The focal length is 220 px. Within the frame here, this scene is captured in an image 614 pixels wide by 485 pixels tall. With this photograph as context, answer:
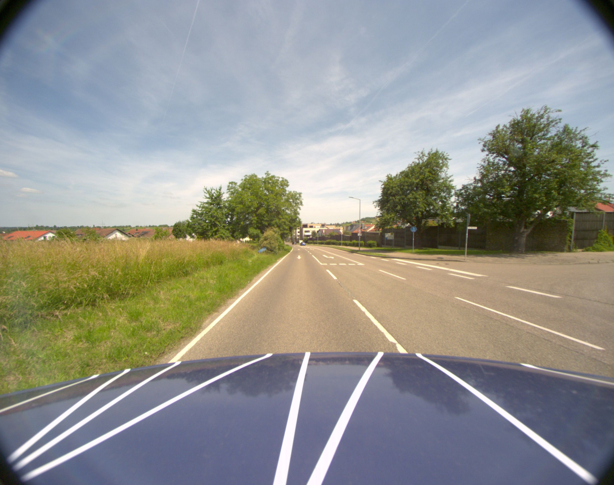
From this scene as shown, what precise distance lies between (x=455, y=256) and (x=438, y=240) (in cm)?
1176

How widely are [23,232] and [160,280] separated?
125168mm

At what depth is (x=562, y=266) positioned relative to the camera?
44.4 feet

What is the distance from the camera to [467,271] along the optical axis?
39.9ft

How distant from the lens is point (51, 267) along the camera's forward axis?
4.36 metres

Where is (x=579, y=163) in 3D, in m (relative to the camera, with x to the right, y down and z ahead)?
(18.38, -5.52, 14.59)

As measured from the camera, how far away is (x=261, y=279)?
9825 mm

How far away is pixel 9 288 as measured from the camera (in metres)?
3.31

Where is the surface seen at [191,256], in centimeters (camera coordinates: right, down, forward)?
(-425, 43, 788)

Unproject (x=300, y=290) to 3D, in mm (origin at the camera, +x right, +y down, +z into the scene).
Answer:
(-258, 1547, 7295)

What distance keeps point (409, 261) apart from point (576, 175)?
11.4 meters

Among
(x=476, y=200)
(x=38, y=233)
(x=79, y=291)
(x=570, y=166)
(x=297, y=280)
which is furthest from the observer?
(x=38, y=233)

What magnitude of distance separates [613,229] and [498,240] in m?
7.44

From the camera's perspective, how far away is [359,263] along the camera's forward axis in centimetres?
1615

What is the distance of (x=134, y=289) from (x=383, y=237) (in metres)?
39.2

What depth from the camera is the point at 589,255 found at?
1598cm

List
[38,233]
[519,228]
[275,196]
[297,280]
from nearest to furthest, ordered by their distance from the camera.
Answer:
[297,280], [519,228], [275,196], [38,233]

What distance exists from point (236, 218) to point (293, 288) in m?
24.1

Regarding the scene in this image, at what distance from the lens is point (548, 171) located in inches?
583

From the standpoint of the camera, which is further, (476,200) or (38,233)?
(38,233)

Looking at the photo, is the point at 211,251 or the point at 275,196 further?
the point at 275,196

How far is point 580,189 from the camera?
1389 centimetres
